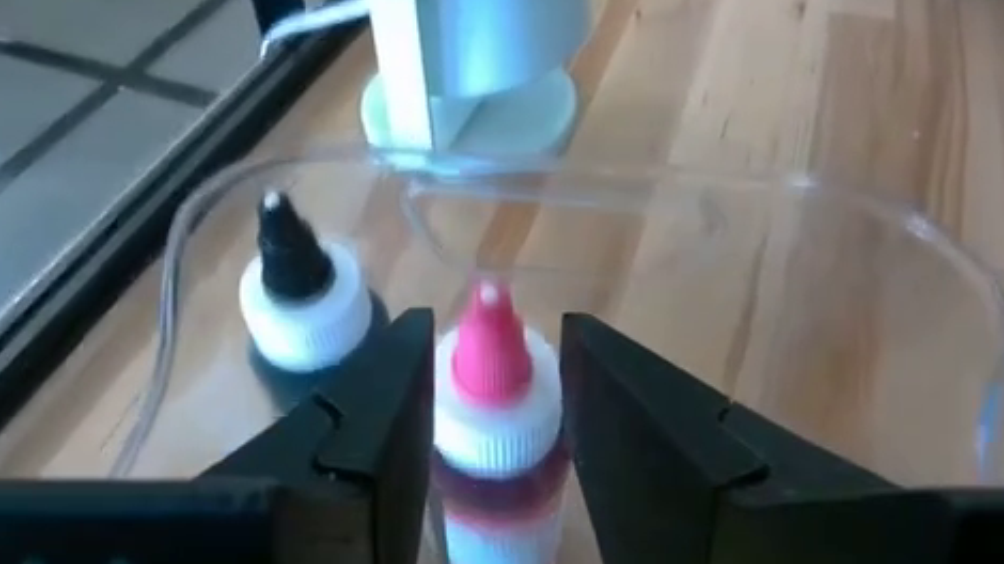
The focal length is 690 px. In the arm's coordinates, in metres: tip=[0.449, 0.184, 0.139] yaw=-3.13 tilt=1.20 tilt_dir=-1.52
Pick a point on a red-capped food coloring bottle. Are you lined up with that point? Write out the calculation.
Red-capped food coloring bottle: pixel (488, 413)
Spot straight below the gripper: (511, 346)
Offset right in the picture ≈ -0.004 m
Offset up in the picture ≈ -0.007 m
Picture right, in the arm's axes = (cos(yaw), sin(yaw)) = (cos(-3.13), sin(-3.13)) = (-1.000, -0.012)
Picture up, in the arm's axes = (-sin(yaw), cos(yaw)) = (0.012, -1.000)
Move = offset right · picture right + offset up · picture up = -0.004 · (-1.000, -0.012) + (-0.007) · (0.012, -1.000) = (0.004, 0.007) m
Target = tip + move = (0.449, 0.184) + (0.004, 0.007) = (0.453, 0.191) m
Length of the move = √(0.004² + 0.007²) = 0.008 m
Lined up (within 0.02 m)? 0.008 < 0.02, so yes
